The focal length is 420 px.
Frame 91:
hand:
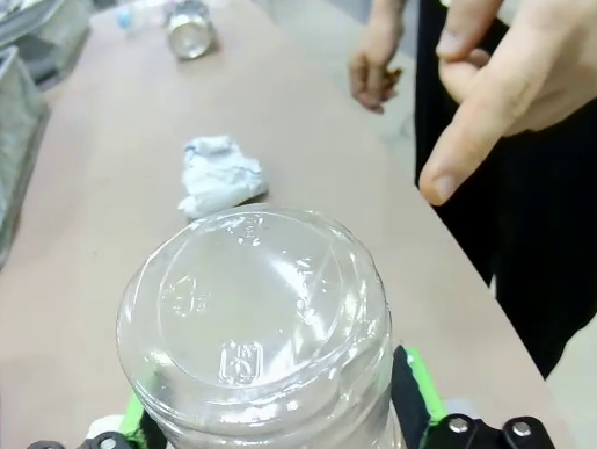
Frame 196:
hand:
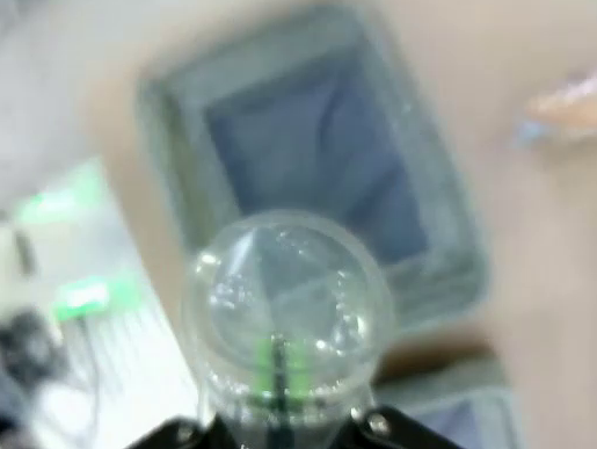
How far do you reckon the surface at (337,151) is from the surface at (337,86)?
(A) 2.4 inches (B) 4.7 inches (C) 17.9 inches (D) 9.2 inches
A
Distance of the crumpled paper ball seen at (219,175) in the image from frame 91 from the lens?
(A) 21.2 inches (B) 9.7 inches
B
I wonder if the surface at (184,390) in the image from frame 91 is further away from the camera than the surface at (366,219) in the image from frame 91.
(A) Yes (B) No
B
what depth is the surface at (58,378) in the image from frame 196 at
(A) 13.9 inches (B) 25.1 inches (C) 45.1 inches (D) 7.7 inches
B
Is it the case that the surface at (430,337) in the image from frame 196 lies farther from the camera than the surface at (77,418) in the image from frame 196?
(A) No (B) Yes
A
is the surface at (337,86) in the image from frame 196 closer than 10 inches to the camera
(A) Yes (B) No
B
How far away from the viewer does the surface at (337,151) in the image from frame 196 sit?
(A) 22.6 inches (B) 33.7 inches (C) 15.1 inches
C
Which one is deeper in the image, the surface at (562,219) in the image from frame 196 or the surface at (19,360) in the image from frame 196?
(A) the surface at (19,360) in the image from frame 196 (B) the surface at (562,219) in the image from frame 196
A
